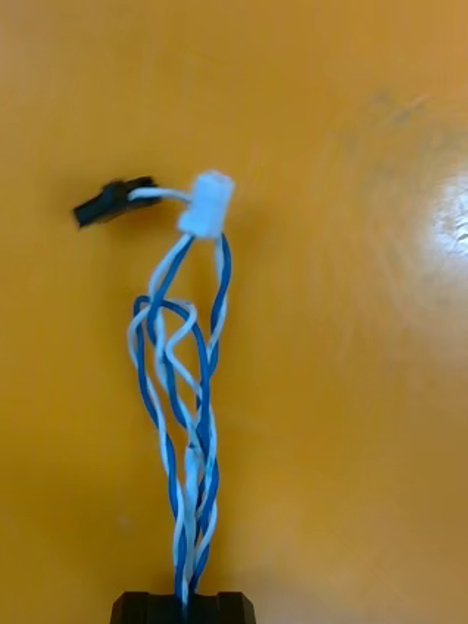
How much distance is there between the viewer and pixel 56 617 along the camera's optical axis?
0.359 ft

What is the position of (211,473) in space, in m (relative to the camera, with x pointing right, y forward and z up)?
(-0.004, 0.107, -0.030)

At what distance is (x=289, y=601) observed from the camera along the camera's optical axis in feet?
0.374

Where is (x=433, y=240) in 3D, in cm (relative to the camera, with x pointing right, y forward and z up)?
(3.5, 10.5, 1.2)

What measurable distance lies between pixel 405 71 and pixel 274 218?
0.106 feet

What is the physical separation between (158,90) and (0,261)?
39 mm

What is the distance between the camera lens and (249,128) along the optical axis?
3.86 inches

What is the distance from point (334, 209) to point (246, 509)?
0.189 ft

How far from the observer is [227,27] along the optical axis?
0.095 meters

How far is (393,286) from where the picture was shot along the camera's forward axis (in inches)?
4.16

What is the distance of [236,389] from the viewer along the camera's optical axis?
0.345 feet

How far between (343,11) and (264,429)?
72mm

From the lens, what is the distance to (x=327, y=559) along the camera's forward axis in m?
0.113

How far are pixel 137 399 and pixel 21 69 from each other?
0.193 ft

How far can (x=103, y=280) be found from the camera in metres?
0.100

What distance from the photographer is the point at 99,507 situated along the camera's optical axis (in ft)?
0.349

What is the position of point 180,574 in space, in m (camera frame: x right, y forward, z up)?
(-0.010, 0.109, -0.050)
